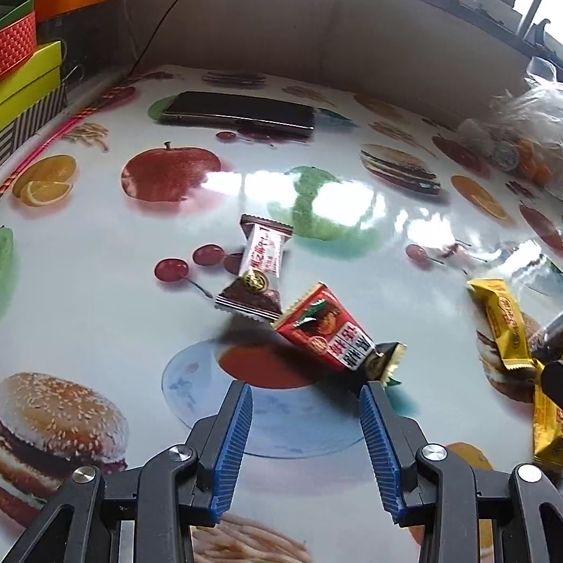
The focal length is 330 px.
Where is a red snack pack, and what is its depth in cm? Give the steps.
Position in the image: (330, 334)
Edge pixels: (294, 303), (390, 376)
Size in pixels = √((390 − 294)² + (376 − 303)²) = 121 px
Actual size ≈ 6.2 cm
Depth = focal length × actual size ÷ size in pixels = 330 × 6.2 ÷ 121 = 16.9 cm
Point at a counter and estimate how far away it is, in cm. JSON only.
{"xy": [102, 279], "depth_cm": 16.9}
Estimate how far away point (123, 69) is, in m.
0.36
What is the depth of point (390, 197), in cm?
27.5
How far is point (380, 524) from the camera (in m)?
0.13
